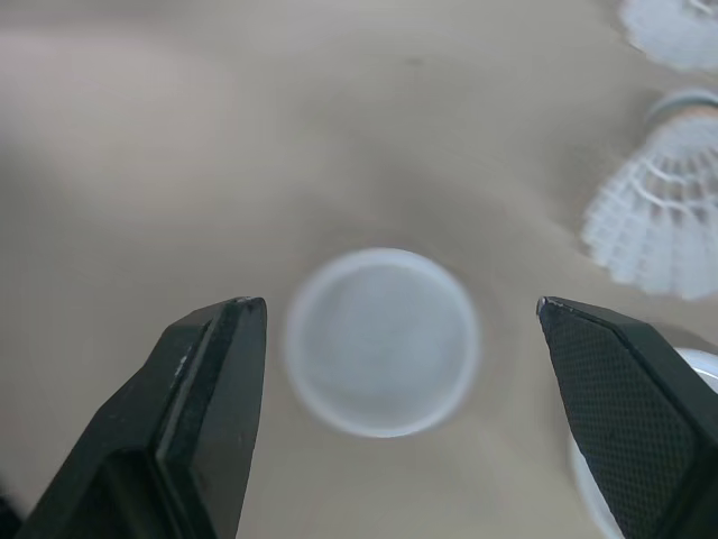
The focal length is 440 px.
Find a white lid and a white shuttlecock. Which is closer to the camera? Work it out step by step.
White lid: at (383, 336), depth ≈ 14.4 cm
White shuttlecock: at (674, 30), depth ≈ 18.4 cm
Compare the depths: 14.4 < 18.4
Closer to the camera: white lid
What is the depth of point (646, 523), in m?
0.064
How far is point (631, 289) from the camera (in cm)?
14.7
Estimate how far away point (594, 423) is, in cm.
7.7
